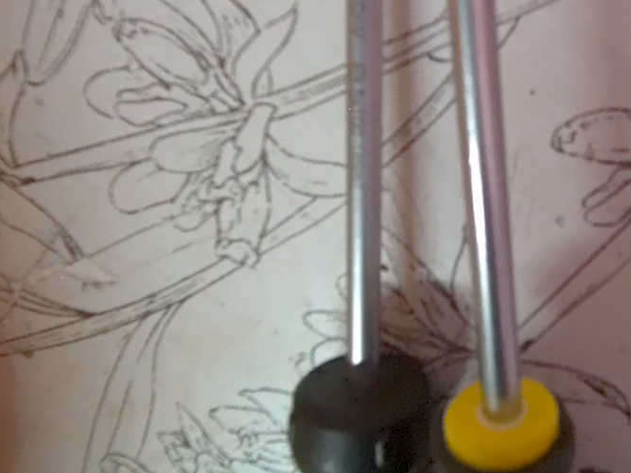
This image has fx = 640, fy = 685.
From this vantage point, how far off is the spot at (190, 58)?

110 mm

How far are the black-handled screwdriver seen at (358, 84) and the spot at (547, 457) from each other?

55 mm

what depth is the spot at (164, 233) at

124 mm

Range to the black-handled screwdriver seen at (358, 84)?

96 mm

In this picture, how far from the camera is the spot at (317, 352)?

118 mm

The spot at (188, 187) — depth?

119 mm

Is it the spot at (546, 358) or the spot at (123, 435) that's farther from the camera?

the spot at (123, 435)

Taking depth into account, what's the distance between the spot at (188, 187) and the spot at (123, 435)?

52 mm

